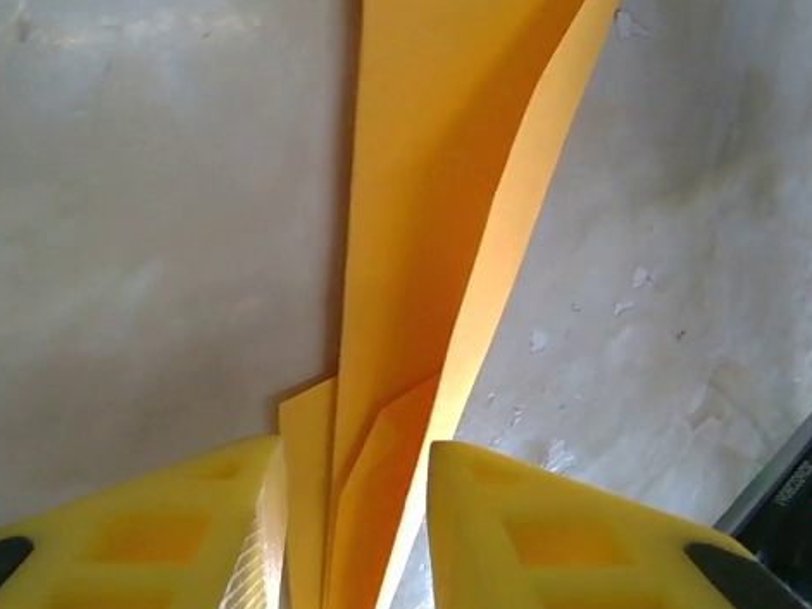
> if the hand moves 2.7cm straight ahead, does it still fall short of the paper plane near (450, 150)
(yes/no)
Yes.
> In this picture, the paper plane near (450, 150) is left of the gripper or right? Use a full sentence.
To bring the tool in line with the paper plane near (450, 150), nudge it right.
